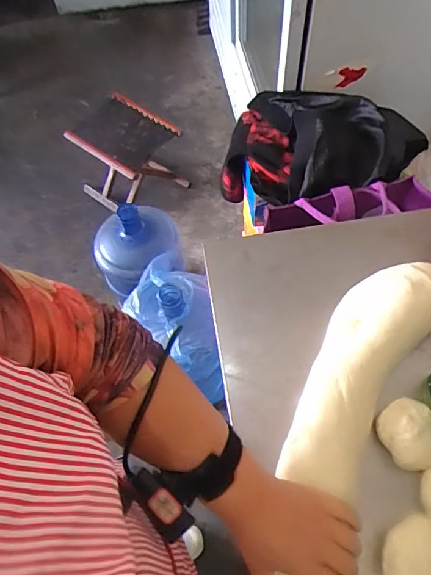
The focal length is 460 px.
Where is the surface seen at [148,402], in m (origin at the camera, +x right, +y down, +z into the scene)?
(-0.057, 0.098, 0.388)

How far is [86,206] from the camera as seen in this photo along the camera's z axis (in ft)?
5.486

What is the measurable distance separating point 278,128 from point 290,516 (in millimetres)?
822

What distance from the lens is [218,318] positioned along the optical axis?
627 mm

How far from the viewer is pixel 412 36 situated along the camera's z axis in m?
1.038

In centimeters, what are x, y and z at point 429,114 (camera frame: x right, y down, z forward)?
(58.2, -47.1, 124.2)

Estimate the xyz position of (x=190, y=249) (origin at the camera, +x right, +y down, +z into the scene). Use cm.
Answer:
(-8.8, -13.1, 159.0)

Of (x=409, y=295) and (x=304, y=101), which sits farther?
(x=304, y=101)

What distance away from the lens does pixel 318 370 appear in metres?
0.524

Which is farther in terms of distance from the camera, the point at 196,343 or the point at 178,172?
the point at 178,172

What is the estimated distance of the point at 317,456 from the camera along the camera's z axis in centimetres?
47.2

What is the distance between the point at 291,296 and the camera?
62.1cm

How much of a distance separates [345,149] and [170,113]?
1.155 metres

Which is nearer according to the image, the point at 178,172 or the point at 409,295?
the point at 409,295

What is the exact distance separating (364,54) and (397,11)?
0.101m

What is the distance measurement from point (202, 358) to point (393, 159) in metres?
0.571

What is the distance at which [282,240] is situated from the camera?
644 millimetres

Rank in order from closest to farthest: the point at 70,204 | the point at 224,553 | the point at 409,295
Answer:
the point at 409,295, the point at 224,553, the point at 70,204

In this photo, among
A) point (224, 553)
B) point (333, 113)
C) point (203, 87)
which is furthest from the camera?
point (203, 87)

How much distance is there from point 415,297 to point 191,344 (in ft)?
1.850

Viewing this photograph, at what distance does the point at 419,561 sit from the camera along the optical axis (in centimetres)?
43.4

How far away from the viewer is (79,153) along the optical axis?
66.40 inches

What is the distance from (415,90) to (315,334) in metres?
0.895
